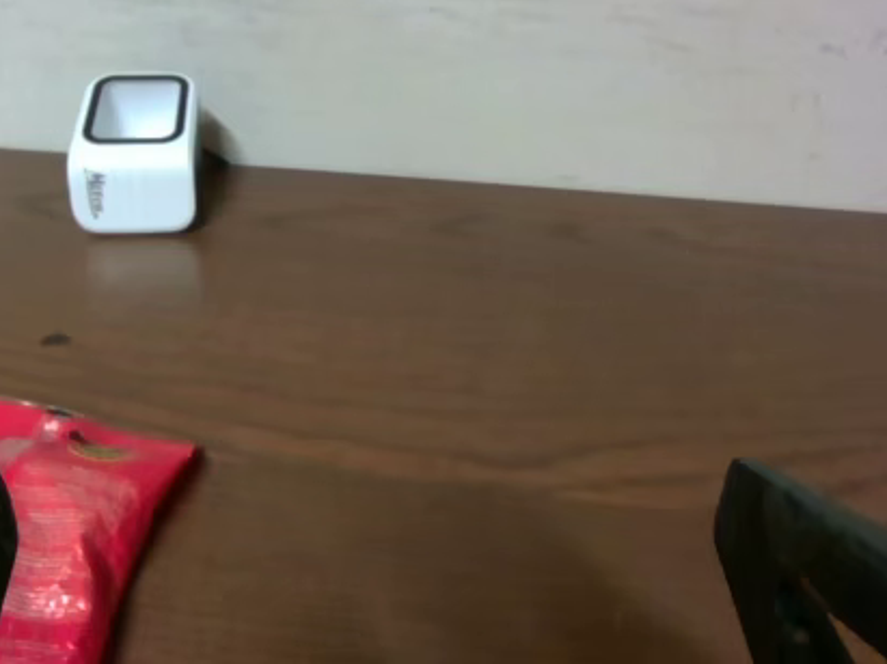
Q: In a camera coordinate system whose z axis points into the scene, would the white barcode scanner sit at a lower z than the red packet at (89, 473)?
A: no
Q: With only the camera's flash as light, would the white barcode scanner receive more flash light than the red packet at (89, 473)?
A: no
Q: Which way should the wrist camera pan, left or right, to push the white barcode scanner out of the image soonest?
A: right
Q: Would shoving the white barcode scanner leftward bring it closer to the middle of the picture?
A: no
